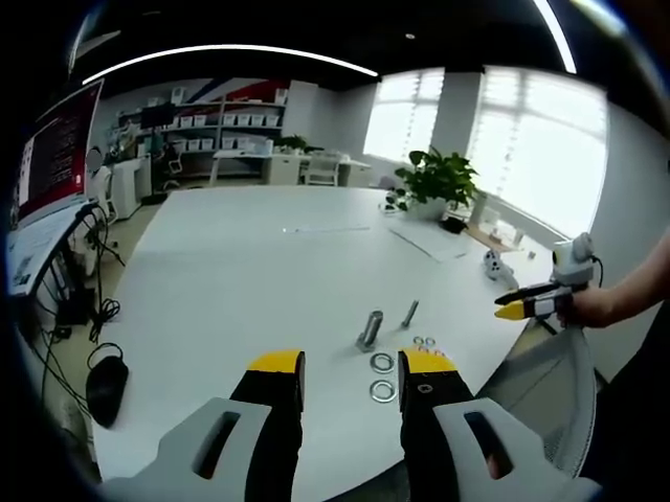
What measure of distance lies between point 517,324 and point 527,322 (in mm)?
51

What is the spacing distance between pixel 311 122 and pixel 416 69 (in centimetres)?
286.8

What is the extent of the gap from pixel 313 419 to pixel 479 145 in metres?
3.017

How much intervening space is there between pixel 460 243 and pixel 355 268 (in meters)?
0.552

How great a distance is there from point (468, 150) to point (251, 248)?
9.337 feet

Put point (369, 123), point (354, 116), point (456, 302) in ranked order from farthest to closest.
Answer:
point (354, 116) > point (369, 123) > point (456, 302)

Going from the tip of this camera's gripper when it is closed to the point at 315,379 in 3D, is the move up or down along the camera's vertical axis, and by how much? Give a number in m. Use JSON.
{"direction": "down", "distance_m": 0.112}

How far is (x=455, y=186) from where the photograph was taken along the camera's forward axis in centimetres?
90.4

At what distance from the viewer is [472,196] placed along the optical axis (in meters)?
1.107

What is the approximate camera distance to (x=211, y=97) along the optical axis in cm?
351.6

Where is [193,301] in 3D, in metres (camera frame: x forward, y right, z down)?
(0.308, -0.268, 0.083)

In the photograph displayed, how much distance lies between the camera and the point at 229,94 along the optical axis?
12.011 ft

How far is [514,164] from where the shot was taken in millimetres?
1821

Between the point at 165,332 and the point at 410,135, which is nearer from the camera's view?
the point at 165,332

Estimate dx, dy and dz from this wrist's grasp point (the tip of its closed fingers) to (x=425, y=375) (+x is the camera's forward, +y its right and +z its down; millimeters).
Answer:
(-45, 35, 1)

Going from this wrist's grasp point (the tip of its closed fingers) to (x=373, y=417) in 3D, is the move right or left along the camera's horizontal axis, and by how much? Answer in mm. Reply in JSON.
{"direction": "right", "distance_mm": 33}

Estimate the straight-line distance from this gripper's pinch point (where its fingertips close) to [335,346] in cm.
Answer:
20.1

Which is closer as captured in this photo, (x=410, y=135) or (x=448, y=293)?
(x=448, y=293)

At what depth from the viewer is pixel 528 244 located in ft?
3.967

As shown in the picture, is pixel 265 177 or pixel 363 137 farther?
pixel 363 137

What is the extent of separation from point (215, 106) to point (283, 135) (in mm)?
1890

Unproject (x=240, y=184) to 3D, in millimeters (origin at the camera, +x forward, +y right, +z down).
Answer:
(3725, -2059, -1325)

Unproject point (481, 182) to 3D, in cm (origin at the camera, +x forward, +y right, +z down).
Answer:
(224.4, 162.4, -87.1)

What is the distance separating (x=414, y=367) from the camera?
8.6 centimetres

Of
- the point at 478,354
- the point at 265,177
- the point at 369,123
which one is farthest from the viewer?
the point at 369,123

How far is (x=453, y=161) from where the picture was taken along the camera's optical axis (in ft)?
2.984

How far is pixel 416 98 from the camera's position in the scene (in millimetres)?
2977
